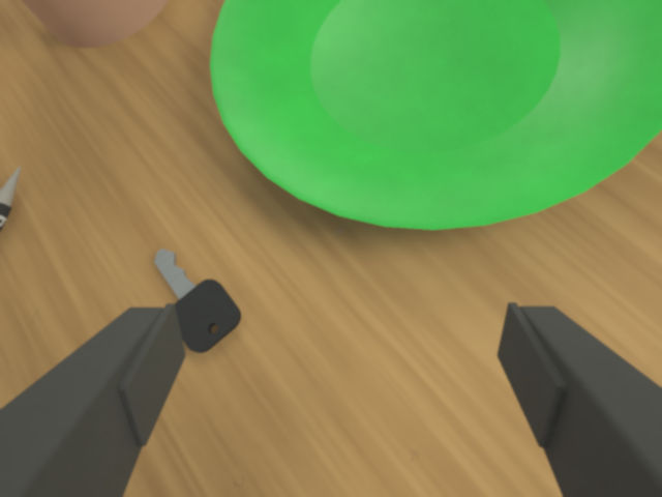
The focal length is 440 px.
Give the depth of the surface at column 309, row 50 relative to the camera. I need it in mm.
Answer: 204
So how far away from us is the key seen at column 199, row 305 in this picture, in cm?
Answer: 17.0
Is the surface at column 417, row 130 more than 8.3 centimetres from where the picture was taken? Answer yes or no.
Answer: Yes.
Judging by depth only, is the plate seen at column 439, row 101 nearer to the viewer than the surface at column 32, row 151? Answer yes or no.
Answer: Yes.
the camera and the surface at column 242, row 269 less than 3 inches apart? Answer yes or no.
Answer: No.
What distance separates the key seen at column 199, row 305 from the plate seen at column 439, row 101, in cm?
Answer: 12.7
